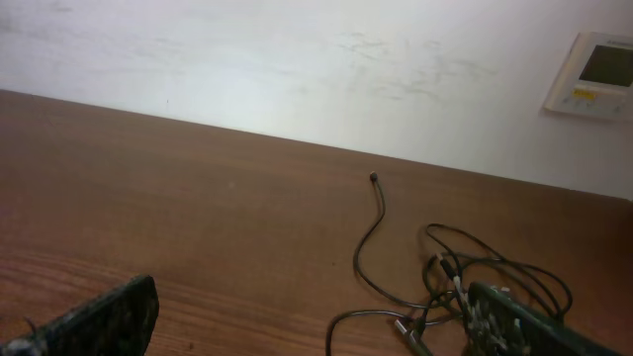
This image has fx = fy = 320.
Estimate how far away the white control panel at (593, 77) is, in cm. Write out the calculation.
Physical size ~ 12.9 cm
Opposite edges: (588, 115), (600, 33)
Apparent size = sqrt((600 - 588)**2 + (115 - 33)**2) = 83 px
Depth = focal length * physical size / apparent size = 320 * 12.9 / 83 = 49.7 cm
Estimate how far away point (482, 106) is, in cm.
56.2
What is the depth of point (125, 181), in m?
0.429
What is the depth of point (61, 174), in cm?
42.5
